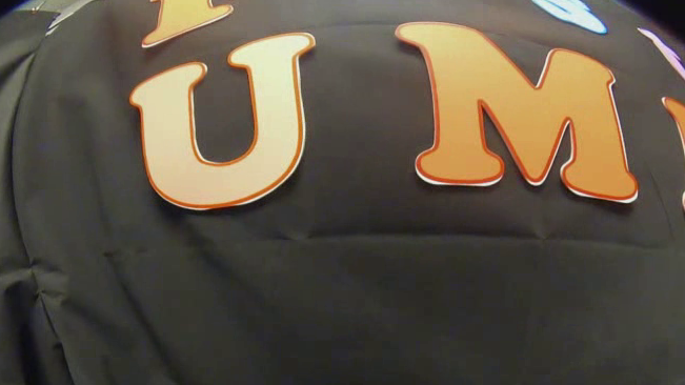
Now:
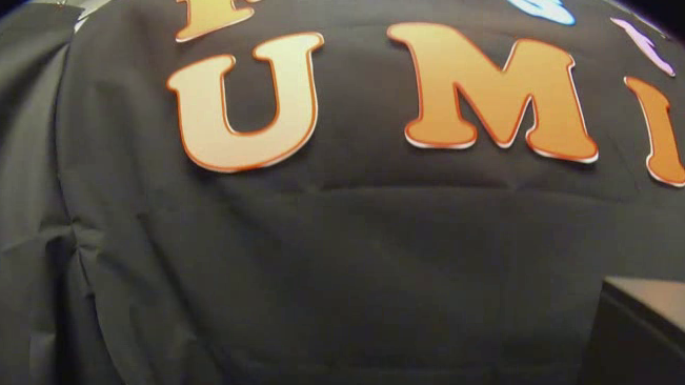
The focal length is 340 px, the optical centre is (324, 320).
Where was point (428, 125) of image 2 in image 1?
[445, 156]
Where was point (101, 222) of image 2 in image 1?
[64, 263]
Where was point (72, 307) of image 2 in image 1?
[41, 357]
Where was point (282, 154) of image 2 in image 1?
[263, 189]
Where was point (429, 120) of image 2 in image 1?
[446, 149]
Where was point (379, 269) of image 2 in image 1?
[377, 331]
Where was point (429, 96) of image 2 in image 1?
[447, 117]
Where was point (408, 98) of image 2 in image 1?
[420, 119]
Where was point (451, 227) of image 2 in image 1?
[465, 284]
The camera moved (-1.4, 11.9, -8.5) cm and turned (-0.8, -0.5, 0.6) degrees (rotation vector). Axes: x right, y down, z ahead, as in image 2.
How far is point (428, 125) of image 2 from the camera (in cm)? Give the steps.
In image 1: (445, 156)
Lens distortion: too large to triangulate
Depth ~ 47.0 cm
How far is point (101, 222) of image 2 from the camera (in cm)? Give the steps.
In image 1: (64, 263)
Lens distortion: too large to triangulate
Depth ~ 59.6 cm
